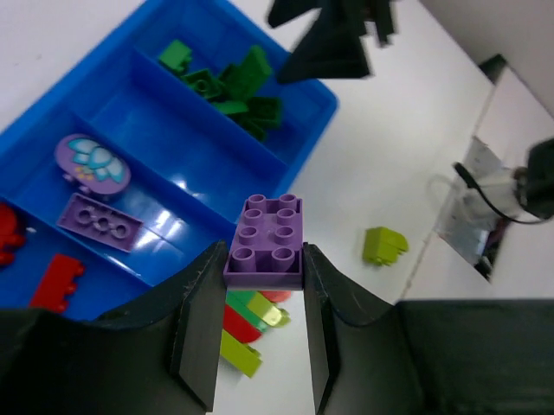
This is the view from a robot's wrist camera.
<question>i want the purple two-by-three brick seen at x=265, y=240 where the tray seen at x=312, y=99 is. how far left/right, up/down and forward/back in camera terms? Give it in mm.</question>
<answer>right by 41mm, up by 131mm, forward by 218mm</answer>
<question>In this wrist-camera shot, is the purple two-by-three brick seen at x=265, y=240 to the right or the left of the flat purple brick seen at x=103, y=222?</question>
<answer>right</answer>
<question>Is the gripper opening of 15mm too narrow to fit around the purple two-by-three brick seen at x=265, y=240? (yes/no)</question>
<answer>yes</answer>
